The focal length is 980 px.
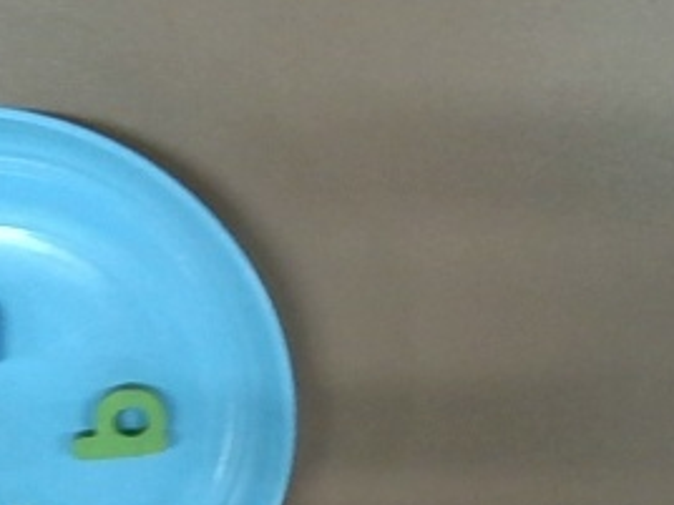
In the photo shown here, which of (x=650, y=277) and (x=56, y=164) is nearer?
(x=56, y=164)

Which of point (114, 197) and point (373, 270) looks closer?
point (114, 197)

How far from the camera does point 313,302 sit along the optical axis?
33.5 centimetres

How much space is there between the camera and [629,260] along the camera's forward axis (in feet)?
1.133

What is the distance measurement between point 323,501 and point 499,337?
8.6cm

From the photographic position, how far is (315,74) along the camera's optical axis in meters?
0.323

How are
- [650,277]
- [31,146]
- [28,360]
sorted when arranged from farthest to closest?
[650,277] > [28,360] > [31,146]

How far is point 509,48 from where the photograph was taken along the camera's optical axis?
329 millimetres

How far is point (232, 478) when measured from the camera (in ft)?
1.076

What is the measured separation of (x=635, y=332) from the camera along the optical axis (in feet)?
1.148

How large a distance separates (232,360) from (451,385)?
79mm

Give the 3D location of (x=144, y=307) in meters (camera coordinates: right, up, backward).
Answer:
(-0.064, -0.019, -0.324)

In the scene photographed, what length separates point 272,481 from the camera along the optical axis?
1.041 ft

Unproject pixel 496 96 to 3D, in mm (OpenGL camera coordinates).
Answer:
(52, 51, -331)

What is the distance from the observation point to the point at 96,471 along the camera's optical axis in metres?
0.331

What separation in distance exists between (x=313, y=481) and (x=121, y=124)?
14.0 cm

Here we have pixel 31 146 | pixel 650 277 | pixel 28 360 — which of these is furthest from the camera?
pixel 650 277

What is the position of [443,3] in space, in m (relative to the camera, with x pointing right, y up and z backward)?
(0.034, 0.079, -0.324)

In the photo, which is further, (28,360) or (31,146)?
(28,360)

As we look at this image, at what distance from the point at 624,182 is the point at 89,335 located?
0.621ft

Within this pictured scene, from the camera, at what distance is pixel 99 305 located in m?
0.323

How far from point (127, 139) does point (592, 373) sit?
181 millimetres

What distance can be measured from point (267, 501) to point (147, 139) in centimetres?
12.5
